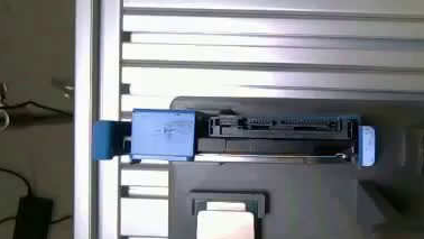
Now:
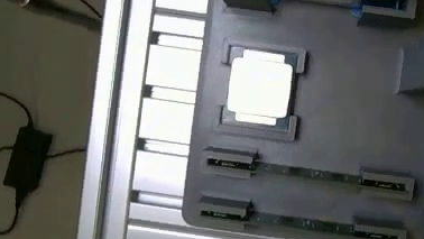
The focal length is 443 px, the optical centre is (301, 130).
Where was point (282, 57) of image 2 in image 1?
[242, 205]
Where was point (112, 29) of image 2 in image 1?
[83, 188]
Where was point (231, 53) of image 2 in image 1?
[195, 206]
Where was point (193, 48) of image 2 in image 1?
[161, 197]
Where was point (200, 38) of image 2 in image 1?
[166, 187]
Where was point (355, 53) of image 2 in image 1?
[311, 189]
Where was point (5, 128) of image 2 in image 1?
[5, 199]
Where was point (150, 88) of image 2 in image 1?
[126, 237]
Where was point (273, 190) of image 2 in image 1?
out of view
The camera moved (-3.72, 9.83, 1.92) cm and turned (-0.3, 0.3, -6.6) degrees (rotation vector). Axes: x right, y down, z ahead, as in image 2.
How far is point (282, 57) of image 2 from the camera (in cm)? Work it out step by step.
Same point in image 1: (242, 205)
Lens distortion: small
Corrected for the turn = (242, 205) rotated by (0.3, -0.3, 6.6) degrees = (232, 195)
Shift in y = 195 − 57 = 138 px
Pixels from centre = 195 − 130 = 65 px
Depth = (focal length × move down − pixels from centre × move ahead) ÷ shift = (443 × 9.83 − 65 × 1.92) ÷ 138 = (4354.69 − 124.8) ÷ 138 = 4229.89 ÷ 138 = 30.7 cm
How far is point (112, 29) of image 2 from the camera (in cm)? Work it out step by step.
Same point in image 1: (83, 188)
Lens distortion: small
Corrected for the turn = (83, 188) rotated by (0.3, -0.3, 6.6) degrees = (75, 160)
Shift in y = 160 − 29 = 131 px
Pixels from centre = 160 − 130 = 30 px
Depth = (focal length × move down − pixels from centre × move ahead) ÷ shift = (443 × 9.83 − 30 × 1.92) ÷ 131 = (4354.69 − 57.6) ÷ 131 = 4297.09 ÷ 131 = 32.8 cm
